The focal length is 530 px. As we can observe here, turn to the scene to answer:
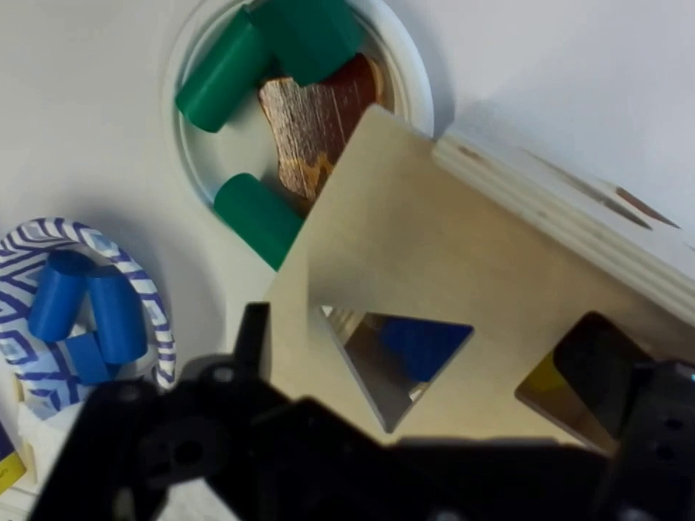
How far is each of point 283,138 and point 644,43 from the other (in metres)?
0.16

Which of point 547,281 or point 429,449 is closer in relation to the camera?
point 429,449

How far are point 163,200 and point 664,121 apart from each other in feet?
0.87

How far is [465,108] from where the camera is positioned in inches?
10.24

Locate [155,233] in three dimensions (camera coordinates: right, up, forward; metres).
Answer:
(-0.124, 0.017, 0.334)

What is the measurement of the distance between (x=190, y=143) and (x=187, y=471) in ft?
0.74

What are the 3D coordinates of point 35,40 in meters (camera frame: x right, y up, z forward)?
(-0.192, 0.135, 0.316)

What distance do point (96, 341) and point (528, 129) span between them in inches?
11.78

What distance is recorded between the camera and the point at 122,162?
12.80 inches

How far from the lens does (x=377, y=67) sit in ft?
0.79

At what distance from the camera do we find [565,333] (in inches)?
6.21

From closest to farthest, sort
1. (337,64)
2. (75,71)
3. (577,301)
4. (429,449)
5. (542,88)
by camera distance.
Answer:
(429,449) → (577,301) → (337,64) → (542,88) → (75,71)

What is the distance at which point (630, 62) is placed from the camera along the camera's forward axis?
0.779 ft

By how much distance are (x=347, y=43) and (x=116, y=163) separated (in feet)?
0.59

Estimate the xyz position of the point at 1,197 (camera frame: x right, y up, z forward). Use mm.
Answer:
(-247, 45, 363)

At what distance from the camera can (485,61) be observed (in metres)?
0.25

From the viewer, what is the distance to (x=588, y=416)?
6.58 inches

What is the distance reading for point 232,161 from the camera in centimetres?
29.8

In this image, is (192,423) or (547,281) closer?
(192,423)

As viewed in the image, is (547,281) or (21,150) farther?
(21,150)

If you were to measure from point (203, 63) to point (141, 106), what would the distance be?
7.3 centimetres

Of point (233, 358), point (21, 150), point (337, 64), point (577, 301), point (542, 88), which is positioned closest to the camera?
point (233, 358)

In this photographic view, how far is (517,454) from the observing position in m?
0.10
